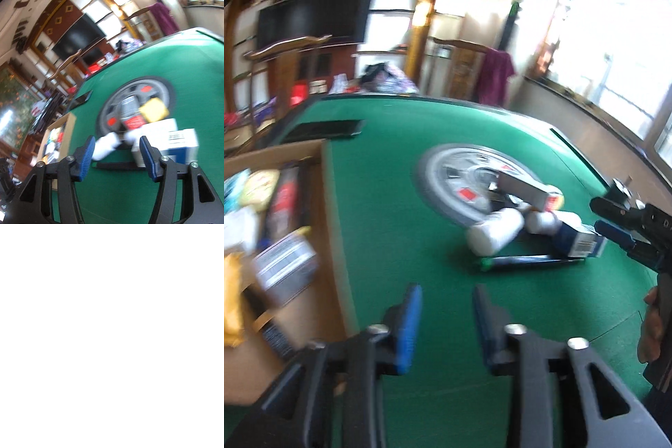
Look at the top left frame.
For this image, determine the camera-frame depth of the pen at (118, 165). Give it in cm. around 17.2 cm
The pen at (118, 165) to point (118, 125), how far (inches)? around 3.7 in
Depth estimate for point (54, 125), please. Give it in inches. around 17.7 in
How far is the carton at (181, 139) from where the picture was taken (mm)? around 96 mm
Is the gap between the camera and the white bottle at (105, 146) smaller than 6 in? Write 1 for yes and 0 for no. 0
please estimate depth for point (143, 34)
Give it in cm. around 153.0 cm
